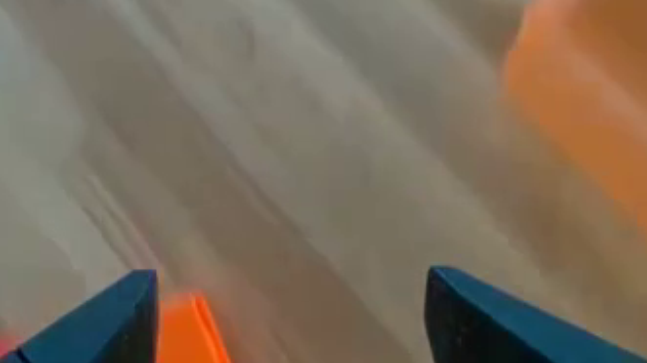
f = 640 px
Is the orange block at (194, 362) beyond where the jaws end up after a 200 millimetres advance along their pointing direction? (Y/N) N.
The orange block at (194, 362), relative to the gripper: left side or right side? Left.
